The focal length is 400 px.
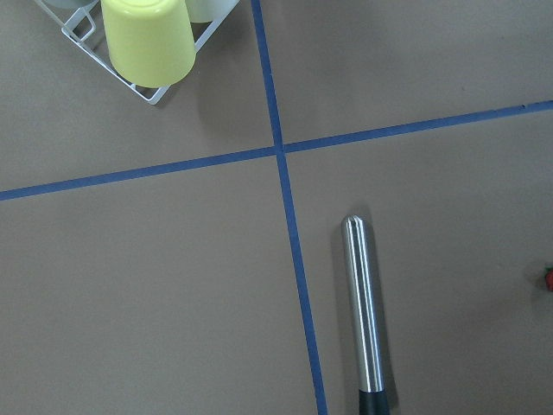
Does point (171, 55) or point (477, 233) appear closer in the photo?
point (171, 55)

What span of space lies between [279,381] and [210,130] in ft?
0.898

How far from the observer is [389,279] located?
1.371 ft

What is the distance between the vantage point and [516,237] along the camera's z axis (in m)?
0.416

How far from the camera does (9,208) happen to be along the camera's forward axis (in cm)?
43.7

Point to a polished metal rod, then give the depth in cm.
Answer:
(364, 303), 40.1 cm

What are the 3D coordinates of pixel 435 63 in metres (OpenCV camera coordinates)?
(0.171, -0.158, 0.432)

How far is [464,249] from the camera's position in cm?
41.7

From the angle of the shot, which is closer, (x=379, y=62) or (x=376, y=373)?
(x=376, y=373)

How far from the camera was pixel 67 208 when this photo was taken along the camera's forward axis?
0.435 metres

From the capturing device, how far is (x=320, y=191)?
42.7 cm

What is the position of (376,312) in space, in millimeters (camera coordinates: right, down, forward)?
(102, 106, 415)

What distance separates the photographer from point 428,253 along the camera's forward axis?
1.372ft

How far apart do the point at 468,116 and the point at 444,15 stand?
0.115 metres

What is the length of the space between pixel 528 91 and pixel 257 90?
0.951ft

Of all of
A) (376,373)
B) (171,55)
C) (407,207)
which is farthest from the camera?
(407,207)

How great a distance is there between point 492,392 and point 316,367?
180 millimetres

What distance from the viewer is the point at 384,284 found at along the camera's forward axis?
418 mm
